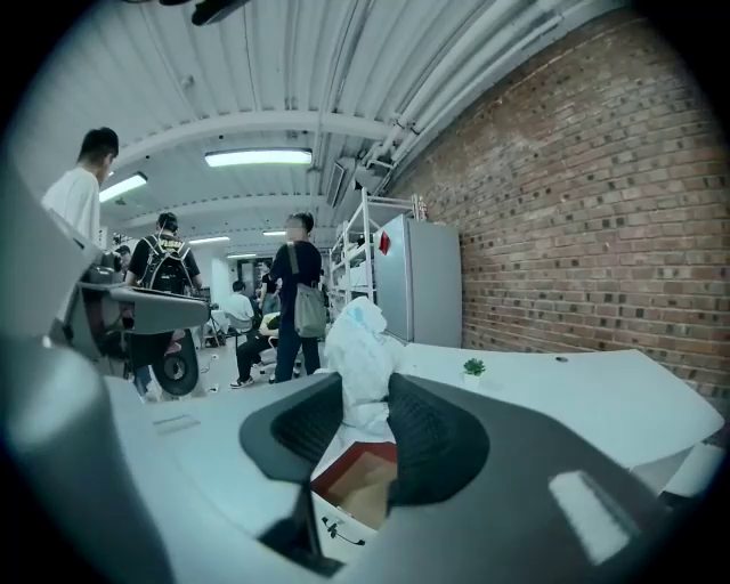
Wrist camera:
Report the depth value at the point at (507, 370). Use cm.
Around 47.6 centimetres.
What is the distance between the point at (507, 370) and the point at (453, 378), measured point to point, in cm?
Straight line: 21.0 centimetres.
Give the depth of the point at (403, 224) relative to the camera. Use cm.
102.8 centimetres from the camera.
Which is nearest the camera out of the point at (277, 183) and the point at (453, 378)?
The point at (453, 378), by the look of it.
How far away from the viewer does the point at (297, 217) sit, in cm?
I'd estimate 131.2 centimetres.
